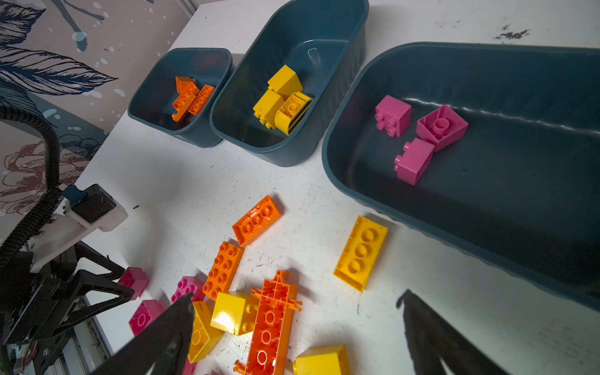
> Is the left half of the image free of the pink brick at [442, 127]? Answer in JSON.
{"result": "yes"}
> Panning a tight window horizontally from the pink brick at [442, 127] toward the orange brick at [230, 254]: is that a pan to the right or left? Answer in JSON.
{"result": "left"}
